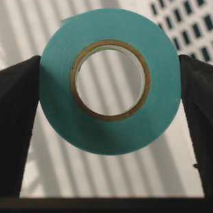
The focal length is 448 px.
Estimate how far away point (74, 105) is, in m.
0.150
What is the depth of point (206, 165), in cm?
12.5
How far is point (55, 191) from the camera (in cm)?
30.0
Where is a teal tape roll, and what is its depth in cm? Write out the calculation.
Position in the image: (111, 136)
Opposite edges: (110, 8), (110, 154)
Size in pixels = 154 - 8 = 146 px
Physical size ~ 4.9 cm
Depth = focal length * physical size / size in pixels = 448 * 4.9 / 146 = 15.0 cm
